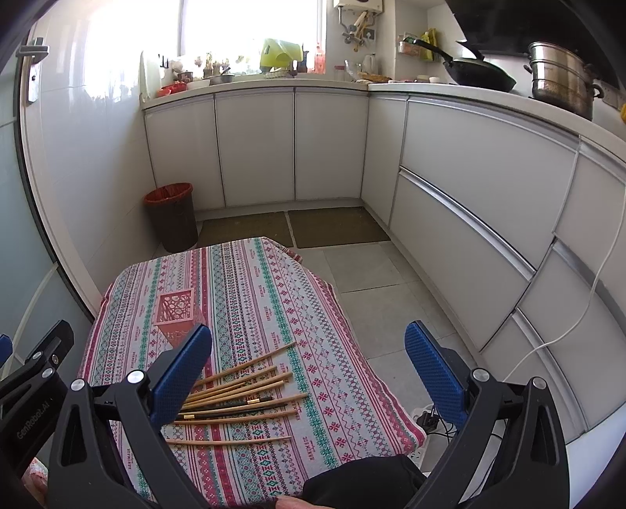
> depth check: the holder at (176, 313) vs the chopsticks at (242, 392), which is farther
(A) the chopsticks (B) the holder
B
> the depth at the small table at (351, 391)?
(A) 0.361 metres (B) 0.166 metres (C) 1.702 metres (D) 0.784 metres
A
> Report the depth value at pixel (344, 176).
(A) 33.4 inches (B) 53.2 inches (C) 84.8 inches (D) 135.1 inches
B
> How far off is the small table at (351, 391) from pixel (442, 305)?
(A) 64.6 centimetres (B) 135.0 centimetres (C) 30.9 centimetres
A
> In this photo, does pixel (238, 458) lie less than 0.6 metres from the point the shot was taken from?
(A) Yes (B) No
A
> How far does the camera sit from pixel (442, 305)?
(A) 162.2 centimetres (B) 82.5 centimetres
B
